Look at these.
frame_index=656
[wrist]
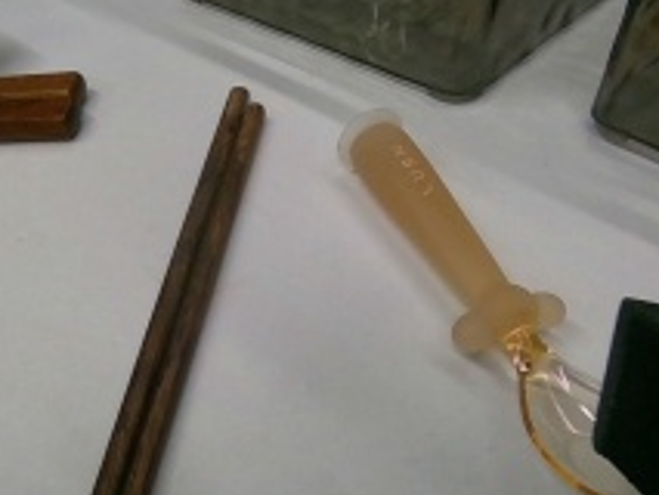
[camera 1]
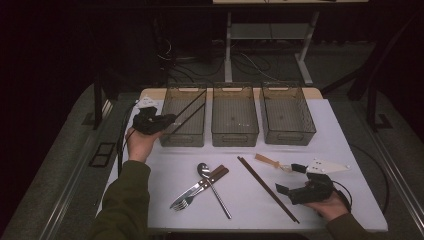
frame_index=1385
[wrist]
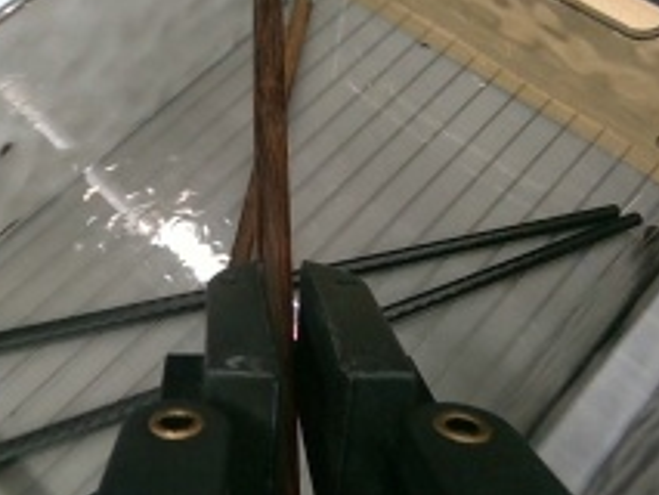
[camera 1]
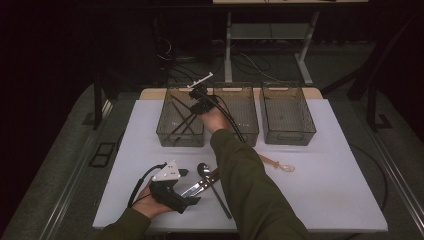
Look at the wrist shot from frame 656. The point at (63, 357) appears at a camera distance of 0.164 meters.
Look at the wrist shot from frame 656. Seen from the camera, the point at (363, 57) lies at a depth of 0.249 meters.
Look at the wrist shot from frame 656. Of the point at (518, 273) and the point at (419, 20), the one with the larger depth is the point at (419, 20).
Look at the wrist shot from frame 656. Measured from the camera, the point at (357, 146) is 0.206 meters away.
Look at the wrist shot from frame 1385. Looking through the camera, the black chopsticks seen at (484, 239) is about 0.220 meters away.
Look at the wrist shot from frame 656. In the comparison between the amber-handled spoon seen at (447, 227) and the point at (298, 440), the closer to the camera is the point at (298, 440).
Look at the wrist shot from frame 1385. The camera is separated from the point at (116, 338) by 0.197 meters.
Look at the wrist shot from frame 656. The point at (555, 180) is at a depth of 0.207 meters.
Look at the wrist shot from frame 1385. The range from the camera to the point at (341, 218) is 0.223 meters.
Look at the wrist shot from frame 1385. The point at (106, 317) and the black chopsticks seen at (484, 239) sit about 0.119 meters from each other.
